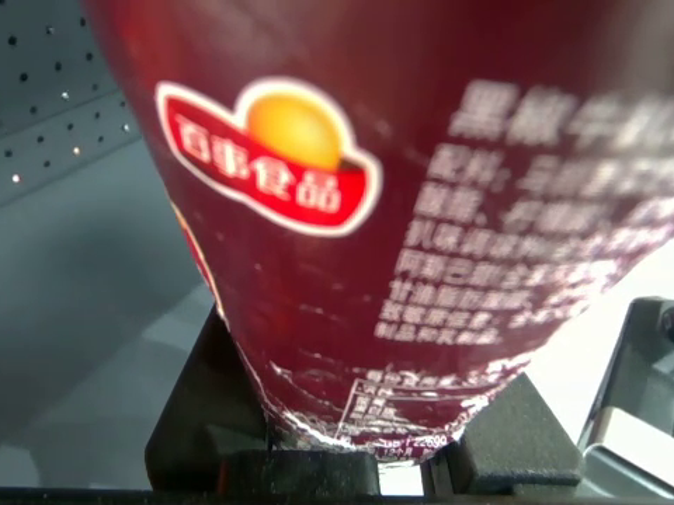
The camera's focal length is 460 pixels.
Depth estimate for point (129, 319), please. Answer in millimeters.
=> That's 288 millimeters.
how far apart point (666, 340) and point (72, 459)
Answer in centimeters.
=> Roughly 55.5 centimeters in a straight line.
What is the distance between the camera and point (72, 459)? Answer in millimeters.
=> Somewhere near 225 millimeters.
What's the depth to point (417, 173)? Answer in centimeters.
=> Approximately 3.5 centimeters.
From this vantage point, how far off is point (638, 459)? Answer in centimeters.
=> About 40.9 centimeters from the camera.
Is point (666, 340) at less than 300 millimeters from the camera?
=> nope
